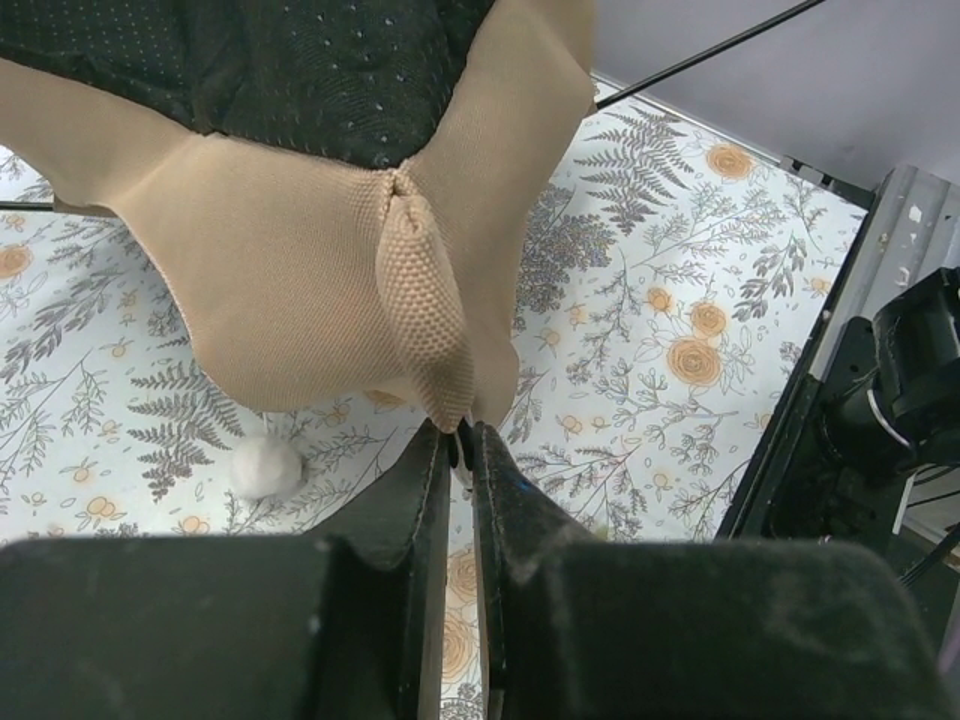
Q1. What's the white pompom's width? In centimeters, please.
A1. 4.4

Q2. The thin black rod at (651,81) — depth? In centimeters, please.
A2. 54.6

